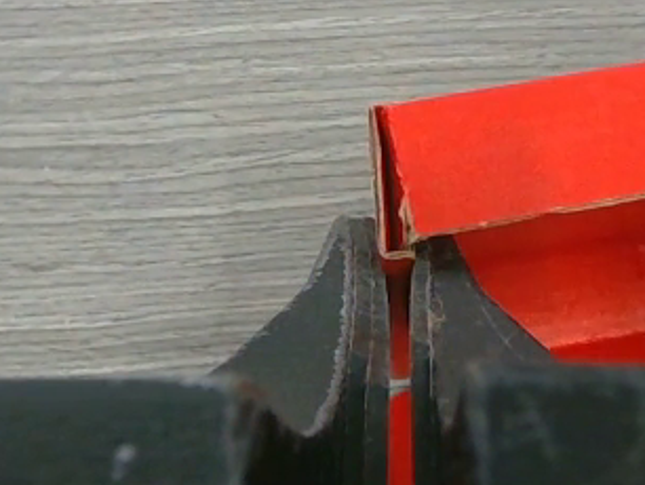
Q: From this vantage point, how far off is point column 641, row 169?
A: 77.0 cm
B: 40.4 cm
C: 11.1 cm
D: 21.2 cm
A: C
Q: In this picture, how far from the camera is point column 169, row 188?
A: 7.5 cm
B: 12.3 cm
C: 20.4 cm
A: C
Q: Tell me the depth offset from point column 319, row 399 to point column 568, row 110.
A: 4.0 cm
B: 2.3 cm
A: A
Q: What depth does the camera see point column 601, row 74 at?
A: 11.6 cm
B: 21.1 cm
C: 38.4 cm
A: A
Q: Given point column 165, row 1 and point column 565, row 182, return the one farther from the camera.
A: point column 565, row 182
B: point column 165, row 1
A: B
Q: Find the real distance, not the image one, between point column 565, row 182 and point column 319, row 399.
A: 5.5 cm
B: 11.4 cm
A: A
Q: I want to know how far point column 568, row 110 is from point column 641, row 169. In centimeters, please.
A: 1.3 cm
